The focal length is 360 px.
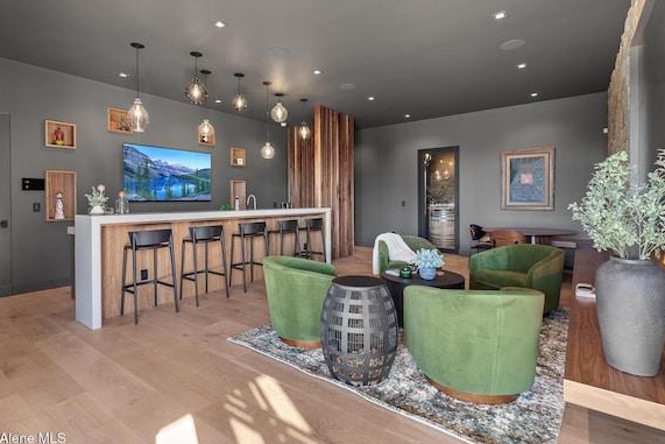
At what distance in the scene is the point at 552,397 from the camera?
2.41 m

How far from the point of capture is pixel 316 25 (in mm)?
3894

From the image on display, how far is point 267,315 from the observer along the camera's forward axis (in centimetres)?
401

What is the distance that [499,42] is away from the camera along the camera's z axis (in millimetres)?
4456

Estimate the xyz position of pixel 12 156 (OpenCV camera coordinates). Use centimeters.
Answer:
(-444, -90, 474)

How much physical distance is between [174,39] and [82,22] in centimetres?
93

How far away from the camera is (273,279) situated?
312 cm

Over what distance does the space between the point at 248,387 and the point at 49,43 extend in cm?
474

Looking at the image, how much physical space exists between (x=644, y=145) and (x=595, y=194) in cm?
228

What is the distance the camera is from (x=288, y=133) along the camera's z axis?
941cm

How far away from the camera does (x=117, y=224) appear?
3915 mm

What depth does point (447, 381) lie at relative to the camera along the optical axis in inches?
91.2

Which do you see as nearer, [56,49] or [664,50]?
[664,50]

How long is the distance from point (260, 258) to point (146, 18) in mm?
3531

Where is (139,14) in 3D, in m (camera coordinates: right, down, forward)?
(-2.01, -2.15, 3.56)

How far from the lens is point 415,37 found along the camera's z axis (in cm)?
427

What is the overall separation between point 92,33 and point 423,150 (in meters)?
6.94

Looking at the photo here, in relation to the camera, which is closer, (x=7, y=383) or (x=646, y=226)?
(x=646, y=226)

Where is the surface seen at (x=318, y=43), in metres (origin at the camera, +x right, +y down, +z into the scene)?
(-0.18, -2.22, 4.37)

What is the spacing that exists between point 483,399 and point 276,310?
170 centimetres

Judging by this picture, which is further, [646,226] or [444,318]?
[444,318]

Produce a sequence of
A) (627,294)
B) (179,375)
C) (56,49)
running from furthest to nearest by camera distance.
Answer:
(56,49), (179,375), (627,294)

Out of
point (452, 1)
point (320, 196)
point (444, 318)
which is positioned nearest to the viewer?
point (444, 318)
